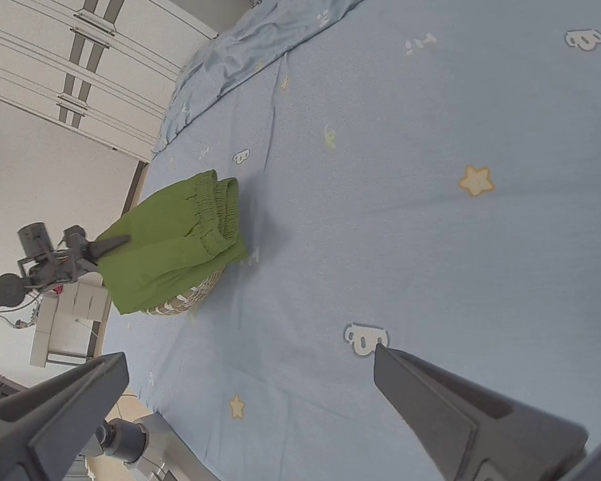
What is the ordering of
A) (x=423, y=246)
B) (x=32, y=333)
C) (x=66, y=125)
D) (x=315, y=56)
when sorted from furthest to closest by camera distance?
1. (x=32, y=333)
2. (x=66, y=125)
3. (x=315, y=56)
4. (x=423, y=246)

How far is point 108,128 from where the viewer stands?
5.503 feet

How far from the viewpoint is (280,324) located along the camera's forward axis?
0.367m

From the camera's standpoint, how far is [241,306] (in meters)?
0.425

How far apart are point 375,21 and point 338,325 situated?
0.517m

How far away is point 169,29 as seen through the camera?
0.963 m

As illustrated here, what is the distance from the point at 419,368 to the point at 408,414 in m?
0.016

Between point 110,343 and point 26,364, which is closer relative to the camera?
point 110,343

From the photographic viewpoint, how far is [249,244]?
0.459 meters

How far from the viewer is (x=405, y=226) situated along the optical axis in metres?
0.296

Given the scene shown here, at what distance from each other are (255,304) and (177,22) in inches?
52.17

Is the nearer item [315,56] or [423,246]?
[423,246]

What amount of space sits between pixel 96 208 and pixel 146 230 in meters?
2.750

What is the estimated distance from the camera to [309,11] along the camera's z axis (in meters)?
0.502

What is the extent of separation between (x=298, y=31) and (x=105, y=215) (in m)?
2.863

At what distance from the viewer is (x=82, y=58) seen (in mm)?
1024

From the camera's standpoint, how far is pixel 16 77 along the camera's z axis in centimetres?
99.4

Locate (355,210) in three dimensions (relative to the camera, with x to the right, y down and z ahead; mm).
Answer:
(70, -38, 346)

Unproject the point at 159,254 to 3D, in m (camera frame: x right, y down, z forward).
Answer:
(-0.214, 0.023, 0.375)

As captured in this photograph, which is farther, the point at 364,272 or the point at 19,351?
the point at 19,351

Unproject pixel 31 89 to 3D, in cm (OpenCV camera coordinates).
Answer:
(-189.2, -110.1, 114.1)

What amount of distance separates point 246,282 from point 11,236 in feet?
9.795

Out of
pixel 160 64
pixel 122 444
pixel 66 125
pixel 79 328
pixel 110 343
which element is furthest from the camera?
pixel 79 328
